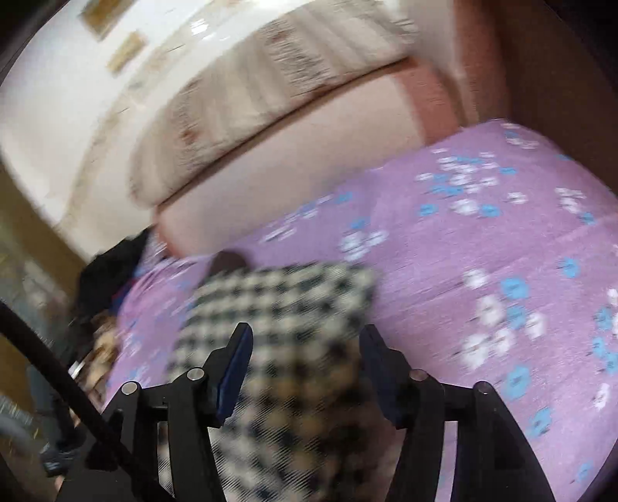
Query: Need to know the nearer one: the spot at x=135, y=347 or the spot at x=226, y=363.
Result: The spot at x=226, y=363.
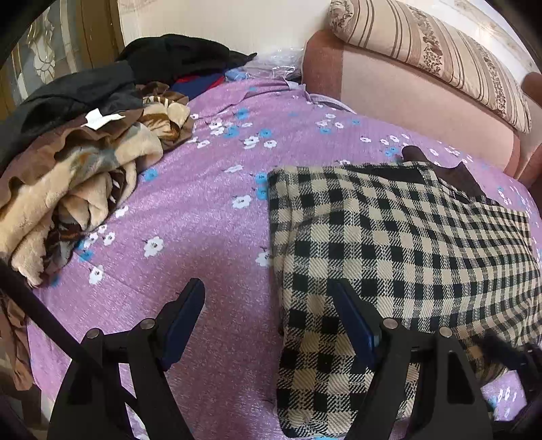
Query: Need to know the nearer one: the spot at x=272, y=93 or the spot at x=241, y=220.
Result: The spot at x=241, y=220.
